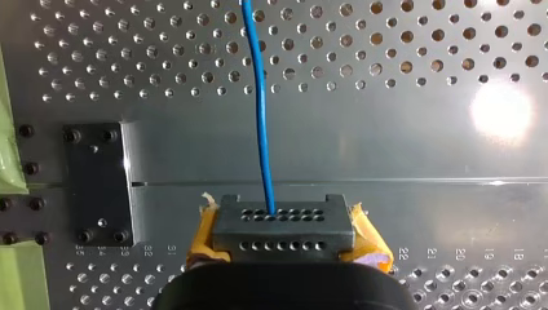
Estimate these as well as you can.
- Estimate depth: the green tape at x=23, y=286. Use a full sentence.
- By my estimate, the green tape at x=23, y=286 is 33.7 centimetres from the camera.
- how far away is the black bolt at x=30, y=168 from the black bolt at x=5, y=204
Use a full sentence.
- distance from the black bolt at x=5, y=204 to the black bolt at x=30, y=168 is roughly 4.0 centimetres
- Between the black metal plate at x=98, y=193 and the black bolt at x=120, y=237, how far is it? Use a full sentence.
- As the crow flies, the black bolt at x=120, y=237 to the black metal plate at x=98, y=193 is 3.9 centimetres.
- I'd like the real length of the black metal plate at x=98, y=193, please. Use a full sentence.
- At full length, the black metal plate at x=98, y=193 measures close to 9.8 centimetres.
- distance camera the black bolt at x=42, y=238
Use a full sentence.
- The camera depth at the black bolt at x=42, y=238 is 32.6 centimetres.
